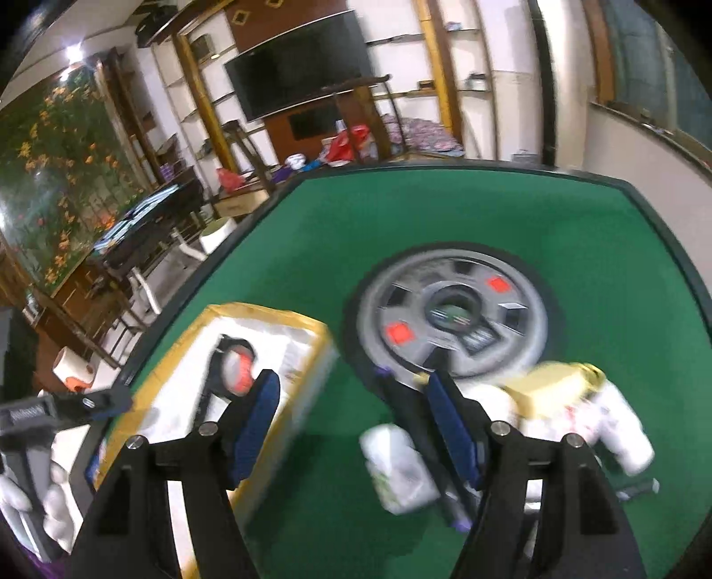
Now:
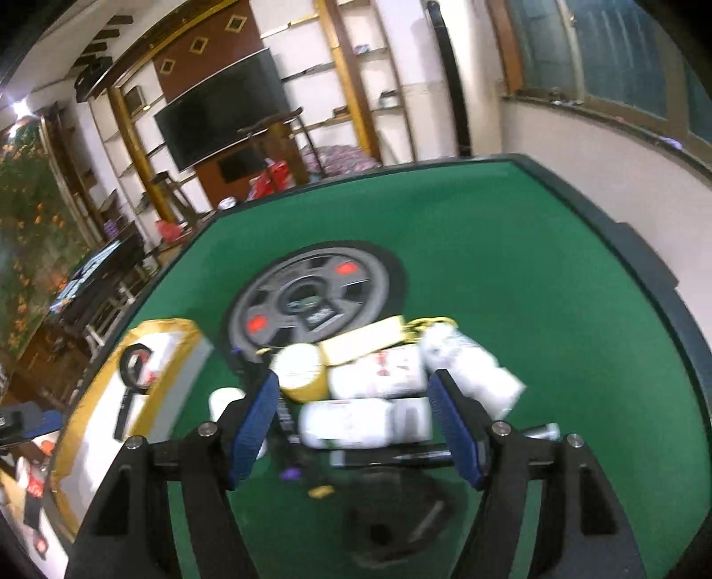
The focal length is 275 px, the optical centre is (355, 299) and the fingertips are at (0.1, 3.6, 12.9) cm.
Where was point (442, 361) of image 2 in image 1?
[612, 423]
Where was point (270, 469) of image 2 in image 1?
[440, 517]
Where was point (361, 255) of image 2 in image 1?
[510, 271]
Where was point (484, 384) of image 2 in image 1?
[628, 449]
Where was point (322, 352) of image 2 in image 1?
[513, 398]
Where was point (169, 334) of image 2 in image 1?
[288, 334]
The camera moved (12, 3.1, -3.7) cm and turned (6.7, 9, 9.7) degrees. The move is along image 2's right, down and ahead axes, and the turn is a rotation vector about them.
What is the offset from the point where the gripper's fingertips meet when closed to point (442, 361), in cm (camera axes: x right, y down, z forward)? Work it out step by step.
In image 1: (612, 423)
Lens distortion: too large to triangulate
Estimated depth ≈ 17.0 cm
Right of the camera ≈ 5.7 cm
Down from the camera ≈ 4.1 cm
Offset = (right, down, depth) - fingertips = (5.7, 4.1, 17.0) - (0.1, 3.6, 12.9) = (5.6, 0.5, 4.1) cm
Between the fingers? no
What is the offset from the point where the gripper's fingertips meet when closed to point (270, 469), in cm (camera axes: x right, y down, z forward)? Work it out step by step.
In image 1: (440, 517)
Lens distortion: too large to triangulate
Estimated depth ≈ 16.6 cm
Right of the camera ≈ -6.2 cm
Down from the camera ≈ 12.5 cm
Offset = (right, down, depth) - fingertips = (-6.2, 12.5, 16.6) - (0.1, 3.6, 12.9) = (-6.3, 8.9, 3.7) cm
Between the fingers? no
